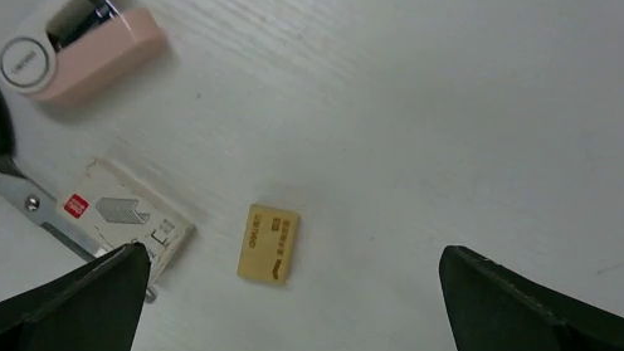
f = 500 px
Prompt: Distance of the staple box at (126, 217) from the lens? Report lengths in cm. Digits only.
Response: 21.5

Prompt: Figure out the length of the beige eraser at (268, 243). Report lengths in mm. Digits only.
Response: 33

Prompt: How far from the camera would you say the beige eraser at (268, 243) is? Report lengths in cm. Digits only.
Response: 21.7

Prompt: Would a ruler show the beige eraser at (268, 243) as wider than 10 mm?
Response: Yep

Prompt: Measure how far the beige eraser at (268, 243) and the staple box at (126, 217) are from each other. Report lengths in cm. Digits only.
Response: 6.3

